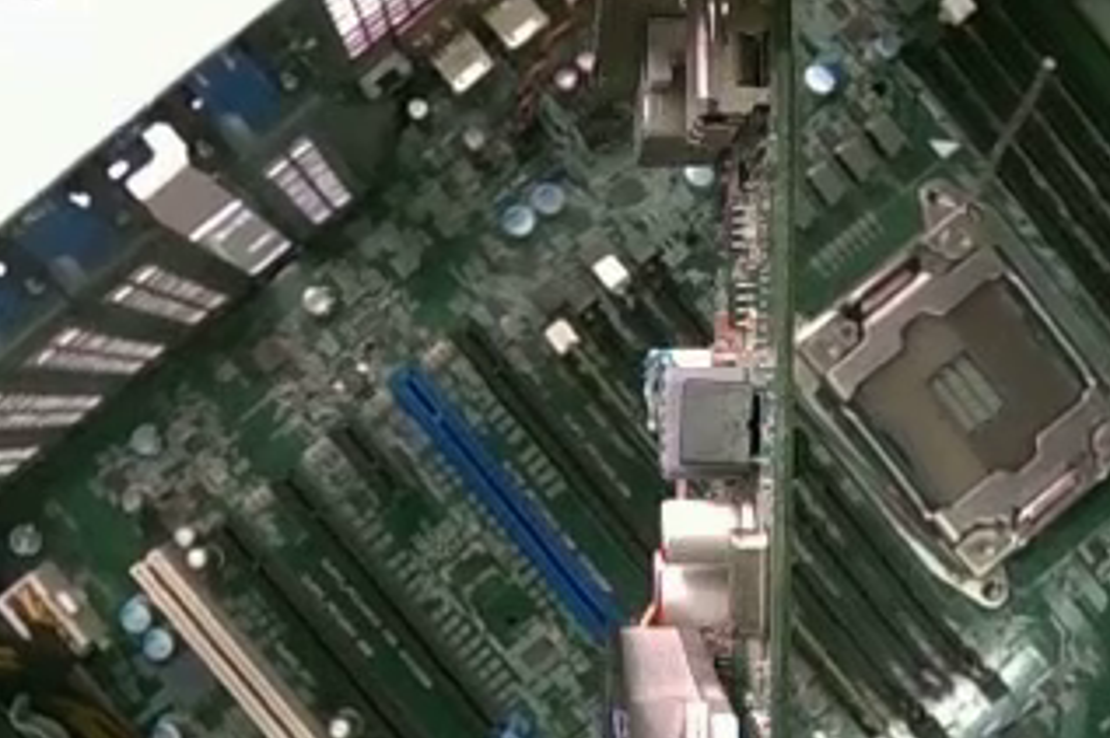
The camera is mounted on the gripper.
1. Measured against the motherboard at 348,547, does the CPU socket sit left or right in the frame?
Right
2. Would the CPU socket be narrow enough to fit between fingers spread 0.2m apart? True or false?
True
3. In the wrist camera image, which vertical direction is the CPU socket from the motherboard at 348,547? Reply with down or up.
Up
